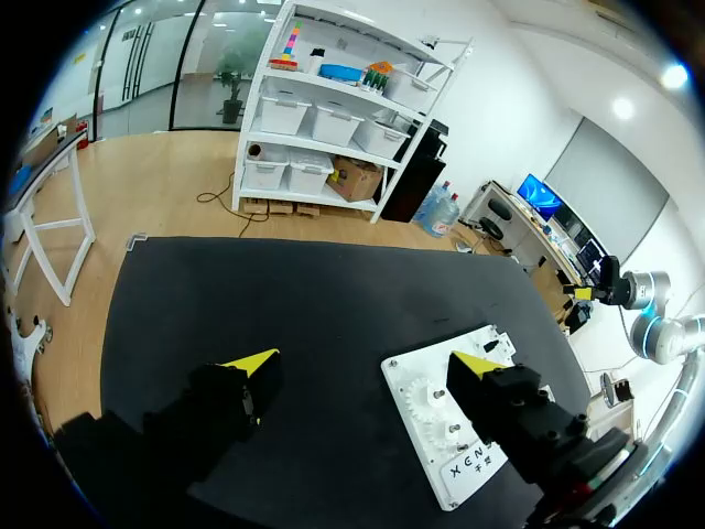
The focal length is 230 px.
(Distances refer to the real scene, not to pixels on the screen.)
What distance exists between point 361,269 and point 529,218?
2.525m

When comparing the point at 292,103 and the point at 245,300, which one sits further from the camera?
the point at 292,103

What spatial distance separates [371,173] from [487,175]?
1591mm

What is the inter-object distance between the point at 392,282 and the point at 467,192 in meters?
2.490

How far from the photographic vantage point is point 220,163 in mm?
1625

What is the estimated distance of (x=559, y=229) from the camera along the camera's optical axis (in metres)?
2.166

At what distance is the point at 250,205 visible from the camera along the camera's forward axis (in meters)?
1.439

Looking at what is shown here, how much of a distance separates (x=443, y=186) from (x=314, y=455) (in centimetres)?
237.9

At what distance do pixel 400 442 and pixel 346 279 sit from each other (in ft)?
0.843

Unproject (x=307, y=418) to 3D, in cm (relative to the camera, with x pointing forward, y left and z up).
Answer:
(20.9, 6.0, -16.1)

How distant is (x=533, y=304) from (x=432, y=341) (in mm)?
553

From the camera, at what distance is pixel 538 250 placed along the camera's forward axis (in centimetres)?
235.9

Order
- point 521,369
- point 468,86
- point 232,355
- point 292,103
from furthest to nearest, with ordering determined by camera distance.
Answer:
point 468,86 > point 292,103 > point 232,355 > point 521,369

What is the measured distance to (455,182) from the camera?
2.271 m

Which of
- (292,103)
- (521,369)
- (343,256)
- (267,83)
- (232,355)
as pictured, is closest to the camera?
(521,369)

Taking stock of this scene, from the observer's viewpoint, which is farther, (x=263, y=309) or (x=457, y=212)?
(x=457, y=212)

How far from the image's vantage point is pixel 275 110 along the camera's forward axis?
102.5 centimetres

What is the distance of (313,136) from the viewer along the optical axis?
1236mm

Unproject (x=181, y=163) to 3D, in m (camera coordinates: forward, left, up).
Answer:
(1.411, 1.602, 0.930)

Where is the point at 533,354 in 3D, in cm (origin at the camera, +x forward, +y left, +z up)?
(45.2, -44.0, -21.9)

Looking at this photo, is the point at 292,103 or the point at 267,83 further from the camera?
the point at 267,83

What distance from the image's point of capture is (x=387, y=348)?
316 millimetres

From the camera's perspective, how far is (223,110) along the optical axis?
1.932 metres
